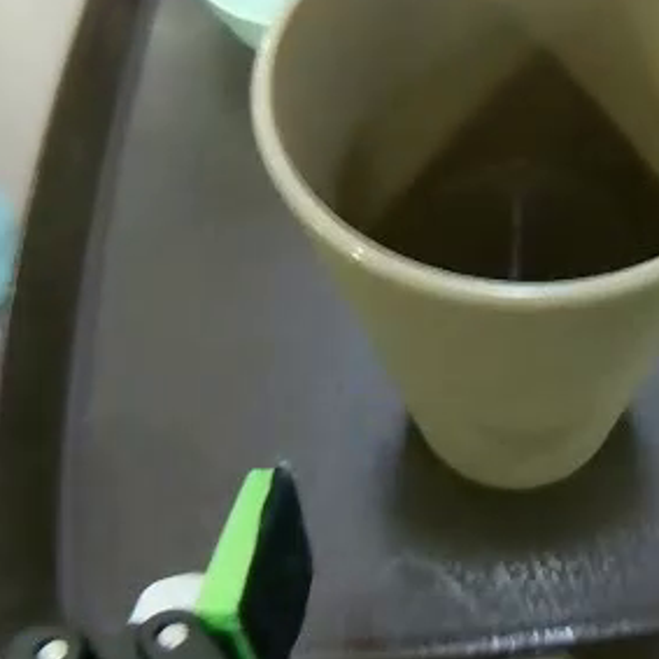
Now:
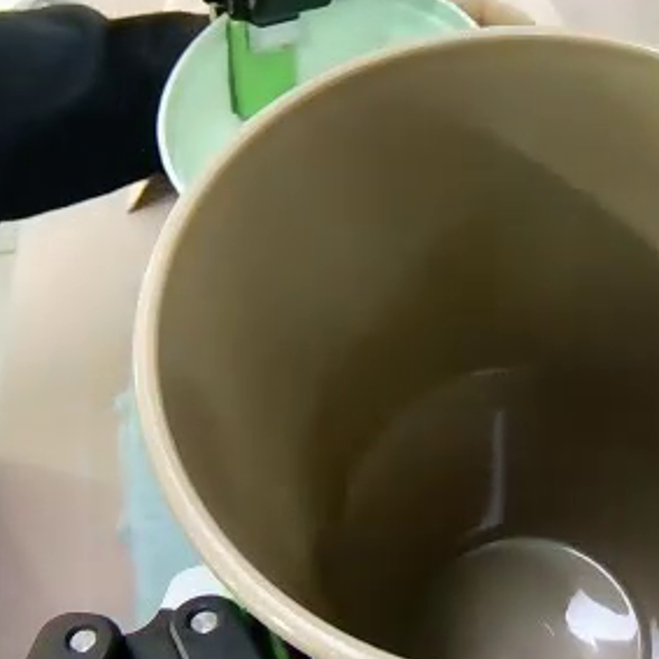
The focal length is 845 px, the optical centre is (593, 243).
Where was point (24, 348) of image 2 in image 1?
out of view
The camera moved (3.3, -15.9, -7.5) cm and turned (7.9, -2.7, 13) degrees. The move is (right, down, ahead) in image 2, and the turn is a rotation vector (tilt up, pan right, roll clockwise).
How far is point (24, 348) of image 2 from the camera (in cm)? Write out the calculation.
Same point in image 1: out of view, so can't triangulate
Depth by eye ≈ 52.5 cm
